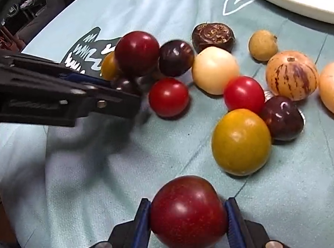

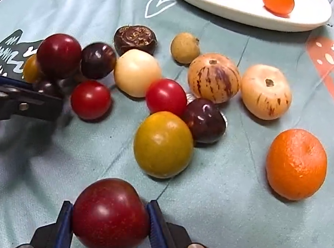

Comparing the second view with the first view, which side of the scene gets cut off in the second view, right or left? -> left
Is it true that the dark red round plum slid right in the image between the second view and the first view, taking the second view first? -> yes
